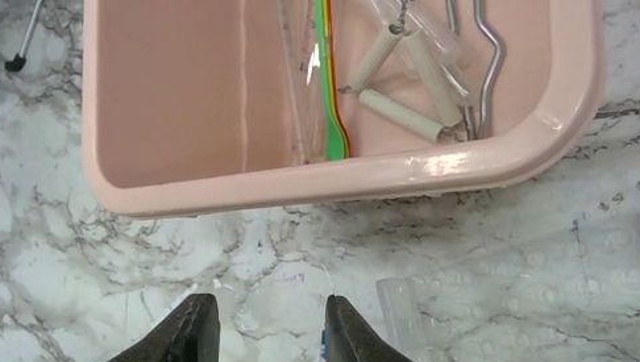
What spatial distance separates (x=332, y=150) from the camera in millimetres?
351

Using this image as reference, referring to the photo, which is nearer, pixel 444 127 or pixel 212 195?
pixel 212 195

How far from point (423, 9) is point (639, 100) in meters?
0.121

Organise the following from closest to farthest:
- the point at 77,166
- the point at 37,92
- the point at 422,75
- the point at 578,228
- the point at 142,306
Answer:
the point at 578,228 → the point at 422,75 → the point at 142,306 → the point at 77,166 → the point at 37,92

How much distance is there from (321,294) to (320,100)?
0.119 m

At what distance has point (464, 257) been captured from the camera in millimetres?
314

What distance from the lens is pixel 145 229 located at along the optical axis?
440 millimetres

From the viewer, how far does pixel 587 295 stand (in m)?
0.281

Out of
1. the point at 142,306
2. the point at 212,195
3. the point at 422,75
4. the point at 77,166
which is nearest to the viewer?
the point at 212,195

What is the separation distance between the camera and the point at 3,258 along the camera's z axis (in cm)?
53.7

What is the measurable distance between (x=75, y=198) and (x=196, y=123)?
23.1 cm

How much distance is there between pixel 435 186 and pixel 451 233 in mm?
148

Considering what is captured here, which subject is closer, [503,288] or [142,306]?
[503,288]

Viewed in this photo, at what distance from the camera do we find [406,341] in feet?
1.059

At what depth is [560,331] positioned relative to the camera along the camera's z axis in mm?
284

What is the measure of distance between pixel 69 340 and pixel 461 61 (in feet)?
1.272

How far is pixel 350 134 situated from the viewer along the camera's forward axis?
0.351 m

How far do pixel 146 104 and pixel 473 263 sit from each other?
7.49 inches

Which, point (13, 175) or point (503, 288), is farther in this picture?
point (13, 175)

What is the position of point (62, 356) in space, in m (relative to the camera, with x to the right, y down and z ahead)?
(-0.226, 0.153, 0.475)

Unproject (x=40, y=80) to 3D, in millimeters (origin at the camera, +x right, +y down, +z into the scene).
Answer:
(-264, -94, 534)

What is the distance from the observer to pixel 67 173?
19.58 inches

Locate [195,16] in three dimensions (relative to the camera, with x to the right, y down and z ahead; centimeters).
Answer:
(-7.0, -9.1, 32.4)
